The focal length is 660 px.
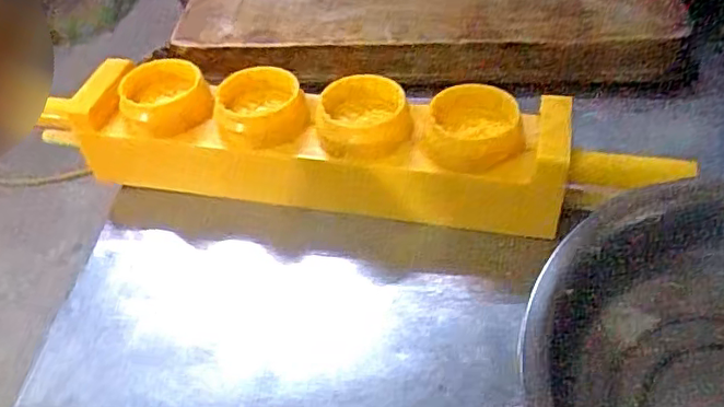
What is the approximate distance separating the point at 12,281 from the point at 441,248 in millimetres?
1525

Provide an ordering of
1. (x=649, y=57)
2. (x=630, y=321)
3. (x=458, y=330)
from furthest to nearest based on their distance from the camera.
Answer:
(x=649, y=57)
(x=458, y=330)
(x=630, y=321)

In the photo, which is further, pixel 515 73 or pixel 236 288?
pixel 515 73

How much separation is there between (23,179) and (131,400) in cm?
163.2

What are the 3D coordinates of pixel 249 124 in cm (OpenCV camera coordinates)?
(-9.5, -6.7, 55.7)

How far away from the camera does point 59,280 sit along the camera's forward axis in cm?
177.4

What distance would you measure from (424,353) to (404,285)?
0.218 feet

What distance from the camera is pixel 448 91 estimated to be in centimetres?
56.4

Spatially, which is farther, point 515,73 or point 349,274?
point 515,73

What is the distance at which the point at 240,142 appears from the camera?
1.869 feet

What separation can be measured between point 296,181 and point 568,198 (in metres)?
0.24

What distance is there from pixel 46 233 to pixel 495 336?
1658mm

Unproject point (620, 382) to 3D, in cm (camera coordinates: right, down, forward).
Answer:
(17.4, 12.0, 44.2)

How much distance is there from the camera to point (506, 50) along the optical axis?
69.6cm

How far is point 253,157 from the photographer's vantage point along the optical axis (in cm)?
57.6

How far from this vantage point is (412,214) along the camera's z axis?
0.58 metres

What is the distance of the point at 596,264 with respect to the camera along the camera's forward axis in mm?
447

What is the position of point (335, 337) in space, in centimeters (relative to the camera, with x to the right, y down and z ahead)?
(-2.1, 10.4, 51.3)

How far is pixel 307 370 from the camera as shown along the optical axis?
498 mm

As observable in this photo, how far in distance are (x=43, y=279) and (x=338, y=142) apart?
4.888 feet

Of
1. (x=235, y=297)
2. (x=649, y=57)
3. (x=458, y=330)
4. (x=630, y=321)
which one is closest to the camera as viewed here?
(x=630, y=321)

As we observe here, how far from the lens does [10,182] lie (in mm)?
1889

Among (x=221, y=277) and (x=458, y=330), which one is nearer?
(x=458, y=330)
